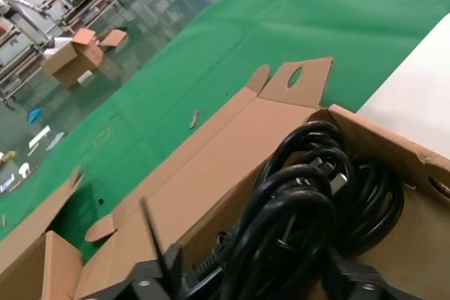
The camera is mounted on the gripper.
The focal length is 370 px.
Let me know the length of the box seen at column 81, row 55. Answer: 23.8 inches.
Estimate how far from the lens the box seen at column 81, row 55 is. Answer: Looks like 159.6 inches.
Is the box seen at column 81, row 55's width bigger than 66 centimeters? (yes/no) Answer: no
